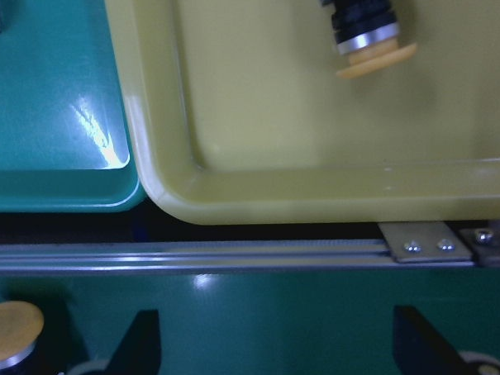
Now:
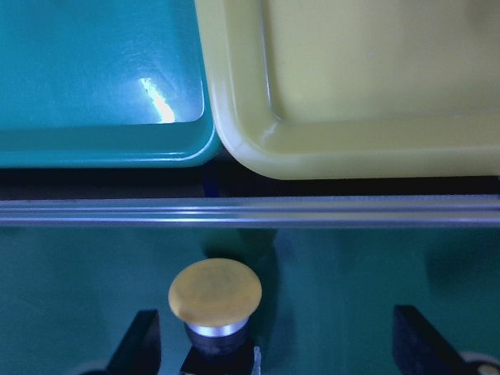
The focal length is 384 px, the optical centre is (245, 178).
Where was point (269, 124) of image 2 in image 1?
[190, 173]
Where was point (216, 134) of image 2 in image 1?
[140, 182]
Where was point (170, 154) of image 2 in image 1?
[99, 201]
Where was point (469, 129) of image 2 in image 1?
[356, 180]
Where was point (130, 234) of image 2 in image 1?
[57, 282]
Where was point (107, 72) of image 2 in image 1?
[36, 120]
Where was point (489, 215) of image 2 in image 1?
[364, 260]
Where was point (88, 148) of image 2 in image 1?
[16, 193]
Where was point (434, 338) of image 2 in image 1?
on the gripper
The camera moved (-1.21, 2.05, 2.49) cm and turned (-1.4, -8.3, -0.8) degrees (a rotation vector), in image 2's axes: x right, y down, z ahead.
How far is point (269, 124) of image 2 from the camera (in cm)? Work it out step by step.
Same point in image 1: (190, 173)
Lens distortion: small
With the camera's turn undone = (190, 173) rotated by (1.4, 8.3, 0.8) degrees = (246, 163)
Shift in y = 163 - 124 = 39 px
Pixels from centre = 163 - 178 = -15 px
Depth = (focal length * move down - pixels from centre * move ahead) / shift = (384 * 2.05 - (-15) * 2.49) / 39 = (787.2 - (-37.35)) / 39 = 824.55 / 39 = 21.1 cm
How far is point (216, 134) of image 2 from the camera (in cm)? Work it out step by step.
Same point in image 1: (140, 182)
Lens distortion: small
With the camera's turn undone = (140, 182) rotated by (1.4, 8.3, 0.8) degrees = (198, 172)
Shift in y = 172 - 134 = 38 px
Pixels from centre = 172 - 178 = -6 px
Depth = (focal length * move down - pixels from centre * move ahead) / shift = (384 * 2.05 - (-6) * 2.49) / 38 = (787.2 - (-14.94)) / 38 = 802.14 / 38 = 21.1 cm
